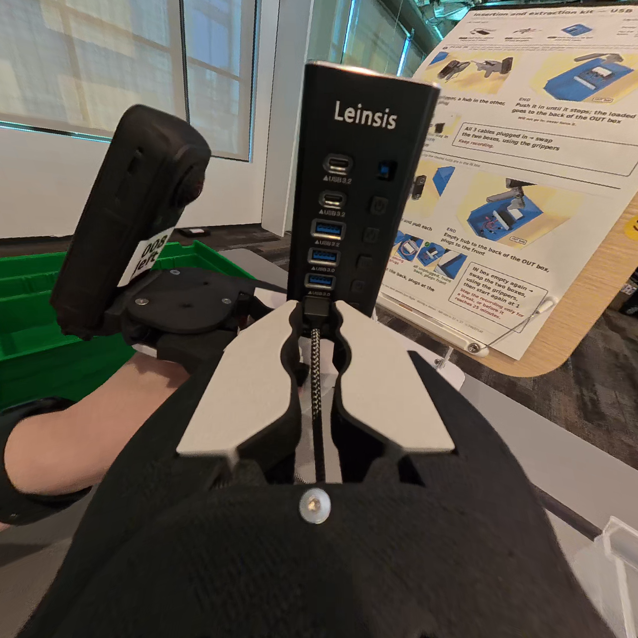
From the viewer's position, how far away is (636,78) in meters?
0.263

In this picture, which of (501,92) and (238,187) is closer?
(501,92)

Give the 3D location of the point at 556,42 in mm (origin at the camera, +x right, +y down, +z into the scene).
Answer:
(277, -323, 312)

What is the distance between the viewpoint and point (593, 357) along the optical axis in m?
2.295

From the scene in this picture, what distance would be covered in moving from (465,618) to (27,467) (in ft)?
0.635

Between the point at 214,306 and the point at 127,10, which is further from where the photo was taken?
the point at 127,10

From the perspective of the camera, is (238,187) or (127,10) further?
(238,187)

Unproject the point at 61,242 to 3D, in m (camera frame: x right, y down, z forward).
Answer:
(-2.056, -0.611, 2.136)

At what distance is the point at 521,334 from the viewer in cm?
29.5

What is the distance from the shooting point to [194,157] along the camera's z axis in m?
0.115

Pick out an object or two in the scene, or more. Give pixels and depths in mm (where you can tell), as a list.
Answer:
- hub (362,138): 103 mm
- braided cable (316,379)
- black USB plug (315,312): 137 mm
- green bin (34,310): 370 mm

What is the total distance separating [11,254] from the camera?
183.7 cm

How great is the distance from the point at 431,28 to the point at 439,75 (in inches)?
197.77

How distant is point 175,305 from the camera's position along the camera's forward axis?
5.64 inches

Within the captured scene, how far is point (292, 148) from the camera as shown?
9.721ft

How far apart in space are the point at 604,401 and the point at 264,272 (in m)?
2.387

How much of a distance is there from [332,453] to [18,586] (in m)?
0.260

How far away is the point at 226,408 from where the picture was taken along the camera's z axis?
0.074 metres
